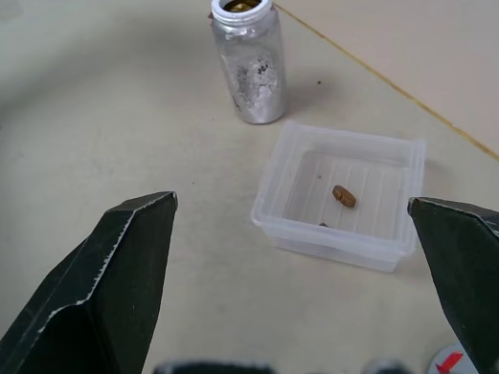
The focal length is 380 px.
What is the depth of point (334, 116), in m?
0.338
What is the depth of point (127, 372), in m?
0.069
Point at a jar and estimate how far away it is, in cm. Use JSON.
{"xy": [245, 25], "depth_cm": 27.2}
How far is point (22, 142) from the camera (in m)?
0.374
